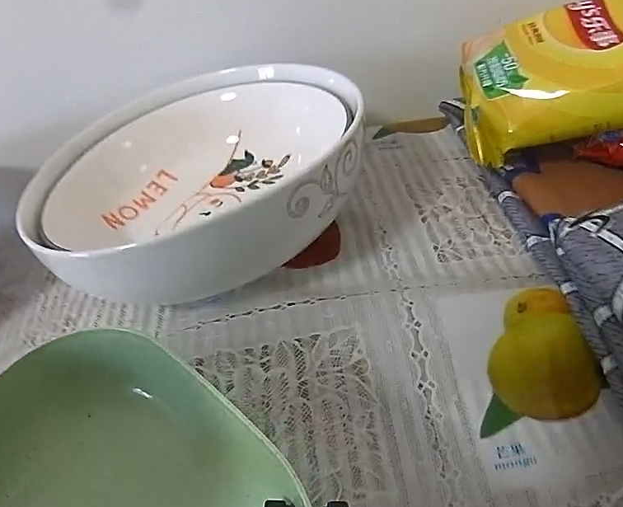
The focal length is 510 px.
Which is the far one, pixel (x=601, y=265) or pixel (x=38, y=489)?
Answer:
Farther: pixel (x=601, y=265)
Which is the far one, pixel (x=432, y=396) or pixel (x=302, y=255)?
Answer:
Farther: pixel (x=302, y=255)
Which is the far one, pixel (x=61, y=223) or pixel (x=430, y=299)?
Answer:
Farther: pixel (x=61, y=223)
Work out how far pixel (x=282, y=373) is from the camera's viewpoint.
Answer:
The depth is 21.3 centimeters.
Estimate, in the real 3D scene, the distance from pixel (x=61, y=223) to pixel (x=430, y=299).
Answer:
Roughly 20.5 centimeters.
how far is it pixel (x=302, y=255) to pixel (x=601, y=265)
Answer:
approx 15.4 centimeters
